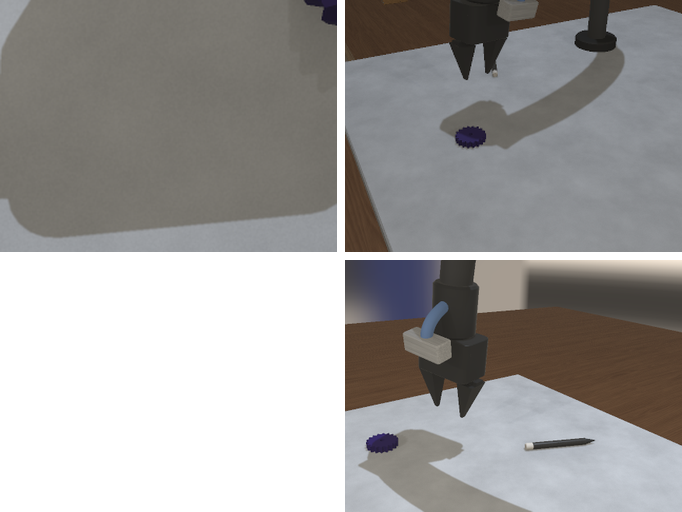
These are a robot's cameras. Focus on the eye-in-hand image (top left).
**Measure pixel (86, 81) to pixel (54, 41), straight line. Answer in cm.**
1.3 centimetres

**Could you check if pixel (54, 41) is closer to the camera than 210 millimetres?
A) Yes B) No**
A

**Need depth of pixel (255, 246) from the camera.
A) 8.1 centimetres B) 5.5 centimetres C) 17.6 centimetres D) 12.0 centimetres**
C

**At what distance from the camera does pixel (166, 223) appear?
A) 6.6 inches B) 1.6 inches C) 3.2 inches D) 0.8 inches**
A

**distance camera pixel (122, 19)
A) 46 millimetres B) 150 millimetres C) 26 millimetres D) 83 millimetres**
B

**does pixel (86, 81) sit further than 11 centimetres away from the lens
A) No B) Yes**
B

